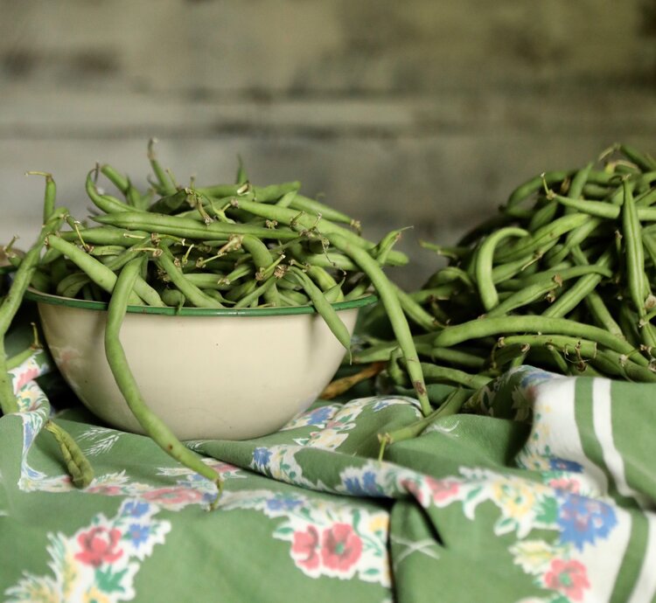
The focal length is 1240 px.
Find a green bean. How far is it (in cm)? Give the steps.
Location: (131, 384)
Edges: (121, 270), (219, 492)
Apparent size = sqrt((219 - 121)^2 + (492 - 270)^2) = 243 px
True size: about 14.3 cm
Depth = focal length * true size / apparent size = 1240 * 14.3 / 243 = 73.0 cm
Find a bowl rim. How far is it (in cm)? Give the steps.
Location: (195, 310)
Edges: (24, 297), (373, 302)
Apparent size = sqrt((373 - 24)^2 + (302 - 297)^2) = 349 px
True size: about 22.1 cm
Depth = focal length * true size / apparent size = 1240 * 22.1 / 349 = 78.5 cm
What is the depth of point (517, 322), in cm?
86.2
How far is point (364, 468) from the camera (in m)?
0.694
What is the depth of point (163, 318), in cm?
76.8
